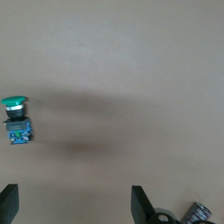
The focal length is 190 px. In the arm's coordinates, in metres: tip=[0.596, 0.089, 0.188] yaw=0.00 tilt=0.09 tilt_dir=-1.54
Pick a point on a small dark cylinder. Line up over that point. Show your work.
Small dark cylinder: at (197, 212)
Spot straight below the gripper: (82, 132)
Offset right in the picture ≈ 0.223 m
Offset up in the picture ≈ -0.164 m
Picture right, in the arm's axes = (cos(yaw), sin(yaw)) = (cos(0.00), sin(0.00)) = (1.000, 0.000)
Picture up, in the arm's axes = (-sin(yaw), cos(yaw)) = (0.000, 1.000)
Move = offset right * picture right + offset up * picture up = 0.223 * (1.000, 0.000) + (-0.164) * (0.000, 1.000) = (0.223, -0.164) m
Target = tip + move = (0.596, 0.089) + (0.223, -0.164) = (0.819, -0.075) m
Distance to move = sqrt(0.223^2 + (-0.164)^2) = 0.277 m
Lined up before moving (within 0.02 m)? 0.277 >= 0.02, so no
